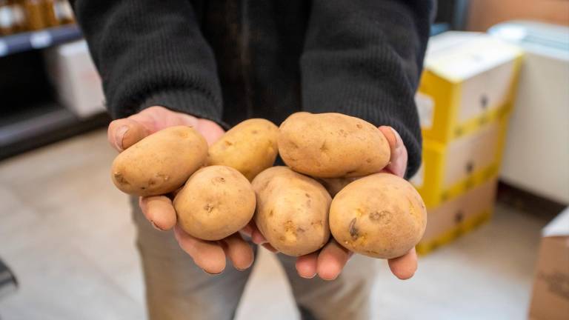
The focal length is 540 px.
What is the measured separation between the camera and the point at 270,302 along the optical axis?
1506mm

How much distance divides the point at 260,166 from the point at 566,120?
1208 mm

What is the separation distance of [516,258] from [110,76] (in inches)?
53.1

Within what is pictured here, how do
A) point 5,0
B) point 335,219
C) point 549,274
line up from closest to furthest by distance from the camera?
point 335,219, point 549,274, point 5,0

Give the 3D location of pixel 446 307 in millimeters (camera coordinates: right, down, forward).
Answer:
(440, 401, 1457)

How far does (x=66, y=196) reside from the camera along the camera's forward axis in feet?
6.57

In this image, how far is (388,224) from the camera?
0.59m

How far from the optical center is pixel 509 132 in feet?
5.76

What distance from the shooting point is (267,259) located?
5.50ft

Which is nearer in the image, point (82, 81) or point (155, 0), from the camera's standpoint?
point (155, 0)

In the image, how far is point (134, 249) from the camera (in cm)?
172

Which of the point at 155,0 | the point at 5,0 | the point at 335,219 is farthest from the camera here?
the point at 5,0

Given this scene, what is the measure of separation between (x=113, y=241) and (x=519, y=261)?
1279 mm

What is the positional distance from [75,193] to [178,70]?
1.42m

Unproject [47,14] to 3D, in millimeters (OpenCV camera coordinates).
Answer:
(-999, -615, 2266)

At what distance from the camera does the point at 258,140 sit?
72 cm

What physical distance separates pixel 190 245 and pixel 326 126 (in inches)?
8.6

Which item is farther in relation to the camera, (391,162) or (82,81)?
(82,81)

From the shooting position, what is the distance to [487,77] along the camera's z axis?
1.55 meters

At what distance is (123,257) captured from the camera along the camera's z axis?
169 centimetres

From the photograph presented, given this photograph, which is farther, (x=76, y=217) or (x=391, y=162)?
(x=76, y=217)

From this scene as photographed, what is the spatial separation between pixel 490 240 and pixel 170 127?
53.6 inches

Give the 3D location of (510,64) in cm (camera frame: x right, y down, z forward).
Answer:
(67, -28, 160)
